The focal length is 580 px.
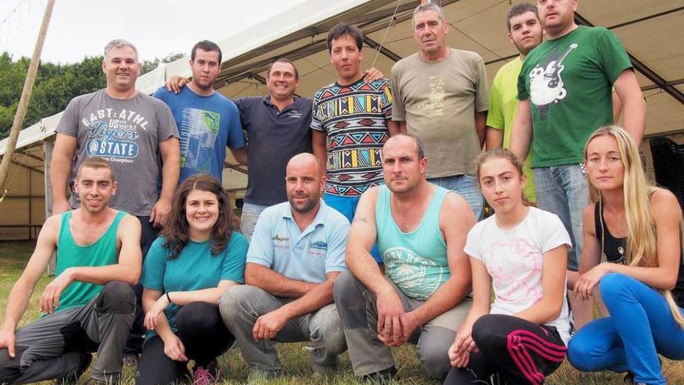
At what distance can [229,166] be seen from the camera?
15.0 metres

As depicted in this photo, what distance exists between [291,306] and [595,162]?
161 centimetres

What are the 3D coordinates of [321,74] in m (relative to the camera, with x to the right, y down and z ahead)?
(-0.29, -1.69, 8.32)

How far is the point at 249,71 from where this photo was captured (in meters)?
8.38

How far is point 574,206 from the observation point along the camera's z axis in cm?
305

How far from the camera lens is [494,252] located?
259 cm

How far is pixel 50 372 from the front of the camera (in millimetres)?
3008

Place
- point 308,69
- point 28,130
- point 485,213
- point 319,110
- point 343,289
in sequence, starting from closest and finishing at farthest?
point 343,289 < point 319,110 < point 485,213 < point 308,69 < point 28,130

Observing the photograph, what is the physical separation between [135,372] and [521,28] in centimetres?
311

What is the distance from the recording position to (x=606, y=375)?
2.84 m

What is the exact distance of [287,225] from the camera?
327 cm

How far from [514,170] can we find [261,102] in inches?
91.4

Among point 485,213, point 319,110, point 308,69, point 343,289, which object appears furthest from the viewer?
point 308,69

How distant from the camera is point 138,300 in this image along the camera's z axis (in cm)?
356

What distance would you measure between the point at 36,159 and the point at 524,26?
16.0 meters

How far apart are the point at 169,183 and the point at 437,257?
1.90 metres

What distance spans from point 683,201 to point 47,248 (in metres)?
5.47

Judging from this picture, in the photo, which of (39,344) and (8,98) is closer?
(39,344)

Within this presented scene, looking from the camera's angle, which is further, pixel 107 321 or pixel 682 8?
pixel 682 8

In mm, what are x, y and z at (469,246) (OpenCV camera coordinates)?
(596, 250, 2713)

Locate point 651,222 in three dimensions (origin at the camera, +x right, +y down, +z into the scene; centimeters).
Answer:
(133, 13, 250)

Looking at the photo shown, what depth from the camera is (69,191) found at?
14.1 ft
